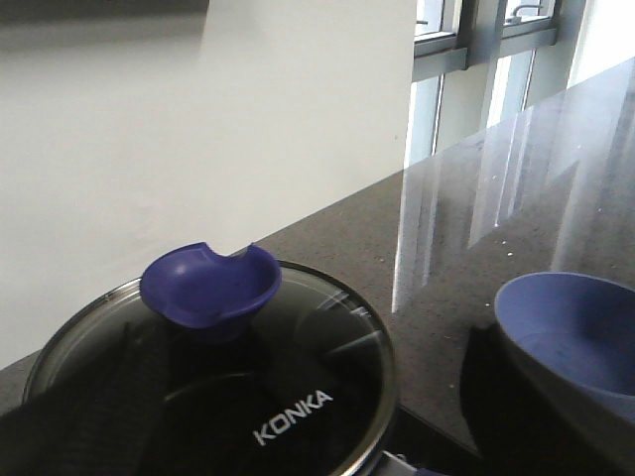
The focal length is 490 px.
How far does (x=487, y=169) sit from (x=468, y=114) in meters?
0.859

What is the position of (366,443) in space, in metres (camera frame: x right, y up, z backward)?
(0.018, -0.086, -0.188)

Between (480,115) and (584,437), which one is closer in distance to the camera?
(584,437)

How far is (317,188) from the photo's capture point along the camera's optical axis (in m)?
0.679

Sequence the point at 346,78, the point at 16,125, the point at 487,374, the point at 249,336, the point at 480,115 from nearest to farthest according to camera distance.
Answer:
the point at 487,374 → the point at 249,336 → the point at 16,125 → the point at 346,78 → the point at 480,115

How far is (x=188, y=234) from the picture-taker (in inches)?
20.91

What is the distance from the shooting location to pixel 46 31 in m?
0.370

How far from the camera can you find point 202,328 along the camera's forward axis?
201mm

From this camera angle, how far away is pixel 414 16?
0.722 m

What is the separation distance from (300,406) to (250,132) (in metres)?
0.399

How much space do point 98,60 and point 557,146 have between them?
0.825 metres

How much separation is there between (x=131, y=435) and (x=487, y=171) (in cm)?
81.8

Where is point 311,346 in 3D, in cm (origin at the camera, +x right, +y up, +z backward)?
(-0.3, -6.0, -22.9)

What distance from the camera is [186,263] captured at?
228mm

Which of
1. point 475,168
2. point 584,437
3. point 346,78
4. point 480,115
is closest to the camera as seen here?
point 584,437

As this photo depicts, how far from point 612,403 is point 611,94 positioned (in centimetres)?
123.5

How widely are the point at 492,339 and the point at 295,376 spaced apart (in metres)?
0.134

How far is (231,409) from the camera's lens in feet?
0.637

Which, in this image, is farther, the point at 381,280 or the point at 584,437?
the point at 381,280

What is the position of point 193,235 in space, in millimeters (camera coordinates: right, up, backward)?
(-136, -19, -538)

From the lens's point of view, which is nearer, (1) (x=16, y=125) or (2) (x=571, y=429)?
(2) (x=571, y=429)

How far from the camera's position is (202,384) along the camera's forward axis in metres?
0.203

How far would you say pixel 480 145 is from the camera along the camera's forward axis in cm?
94.2
